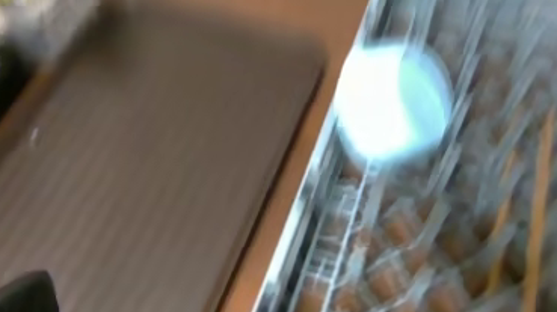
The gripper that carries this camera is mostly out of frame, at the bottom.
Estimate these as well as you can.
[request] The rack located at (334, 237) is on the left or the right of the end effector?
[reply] Right, that's it.
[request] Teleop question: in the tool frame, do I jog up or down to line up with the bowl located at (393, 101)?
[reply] Shift down.
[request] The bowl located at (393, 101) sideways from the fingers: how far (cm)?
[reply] Maybe 6.7 cm to the right.
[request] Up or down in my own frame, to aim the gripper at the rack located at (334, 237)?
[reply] Move down.
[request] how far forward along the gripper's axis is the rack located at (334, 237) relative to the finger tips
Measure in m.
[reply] 0.318 m or so.
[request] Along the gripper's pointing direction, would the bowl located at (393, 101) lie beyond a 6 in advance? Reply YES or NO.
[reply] YES
